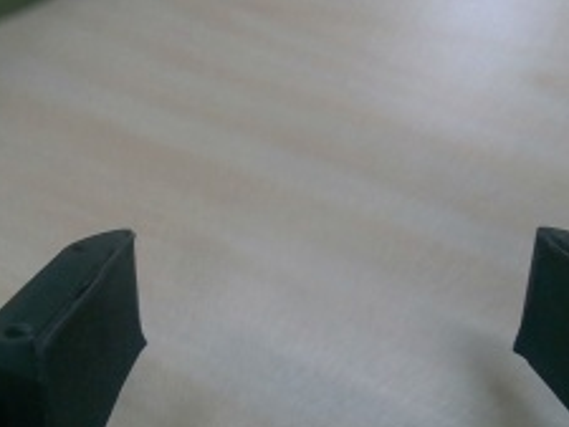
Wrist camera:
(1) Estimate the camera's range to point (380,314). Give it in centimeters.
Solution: 12.5 centimetres
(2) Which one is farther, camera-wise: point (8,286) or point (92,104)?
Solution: point (92,104)
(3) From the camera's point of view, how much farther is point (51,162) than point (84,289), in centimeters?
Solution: 8.3 centimetres
